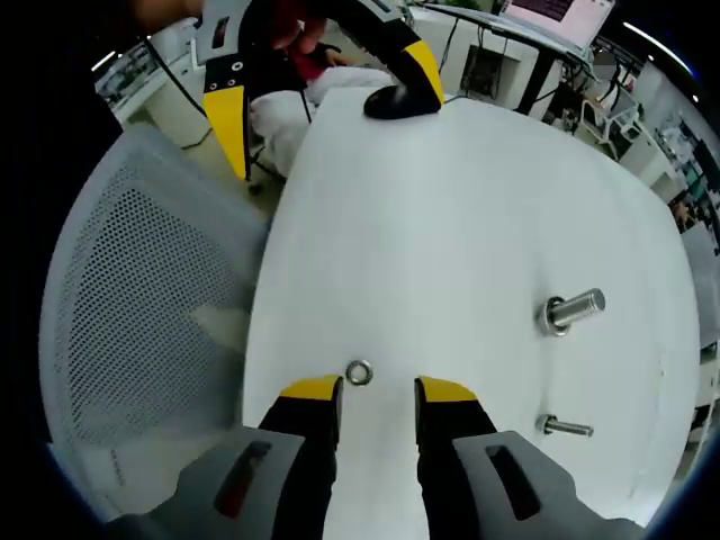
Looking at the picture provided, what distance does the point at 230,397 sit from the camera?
0.15 m

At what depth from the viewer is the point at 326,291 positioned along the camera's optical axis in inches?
7.07

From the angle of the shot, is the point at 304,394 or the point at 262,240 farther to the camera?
the point at 262,240

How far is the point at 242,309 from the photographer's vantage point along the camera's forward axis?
7.21 inches

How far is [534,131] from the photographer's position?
0.894 feet

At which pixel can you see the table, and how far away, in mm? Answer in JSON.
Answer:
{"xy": [451, 204], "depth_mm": 209}

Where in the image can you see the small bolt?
(563, 426)

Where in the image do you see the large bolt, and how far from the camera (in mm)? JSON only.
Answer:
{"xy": [567, 311], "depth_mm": 134}

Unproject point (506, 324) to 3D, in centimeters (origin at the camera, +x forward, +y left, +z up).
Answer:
(16.8, -11.2, -4.0)

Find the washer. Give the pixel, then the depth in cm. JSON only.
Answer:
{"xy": [360, 372], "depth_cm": 15.8}

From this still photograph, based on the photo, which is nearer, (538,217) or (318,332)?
(318,332)

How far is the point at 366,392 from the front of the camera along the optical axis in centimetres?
15.3

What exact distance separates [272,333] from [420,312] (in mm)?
112

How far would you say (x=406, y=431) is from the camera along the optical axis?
14.1cm

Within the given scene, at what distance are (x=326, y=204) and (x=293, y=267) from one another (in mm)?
66

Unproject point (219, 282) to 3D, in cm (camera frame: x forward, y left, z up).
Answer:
(17.0, 12.2, -0.6)

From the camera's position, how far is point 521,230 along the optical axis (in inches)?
7.86

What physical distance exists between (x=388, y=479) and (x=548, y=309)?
0.598ft

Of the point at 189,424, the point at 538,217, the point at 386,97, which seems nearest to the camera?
the point at 189,424

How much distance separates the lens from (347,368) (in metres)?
0.16

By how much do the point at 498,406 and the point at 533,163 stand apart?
29.6 centimetres
